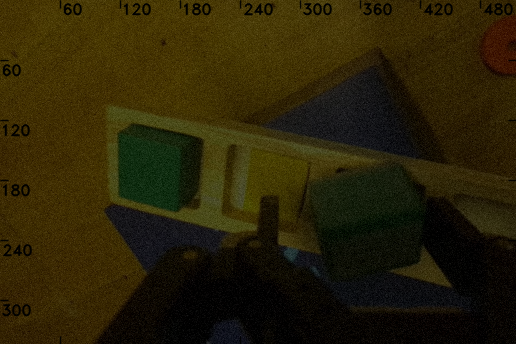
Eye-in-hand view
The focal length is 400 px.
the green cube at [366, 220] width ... 4.1 cm.
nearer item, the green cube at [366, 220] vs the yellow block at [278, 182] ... The green cube.
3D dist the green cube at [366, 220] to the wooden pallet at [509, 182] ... 6.8 cm.
